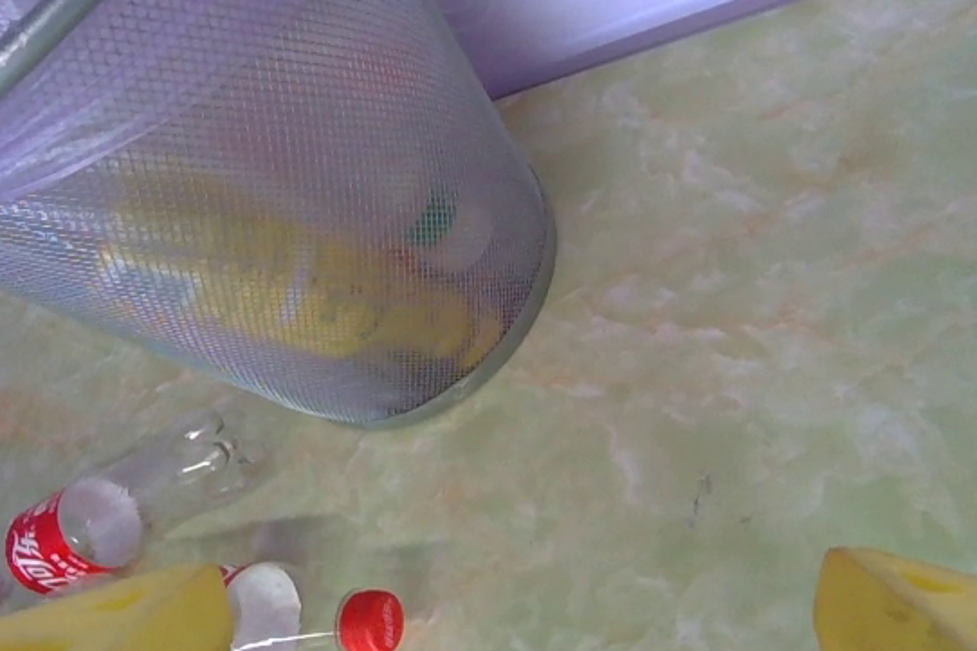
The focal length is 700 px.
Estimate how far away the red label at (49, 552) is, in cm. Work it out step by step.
Real size ≈ 5.4 cm
Edge pixels: (23, 512), (70, 583)
Size in pixels = √((70 - 23)² + (583 - 512)²) = 85 px
Depth = focal length × real size / size in pixels = 700 × 5.4 / 85 = 44.5 cm
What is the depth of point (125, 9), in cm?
18.4
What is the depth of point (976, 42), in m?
0.366
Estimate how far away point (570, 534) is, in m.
0.344
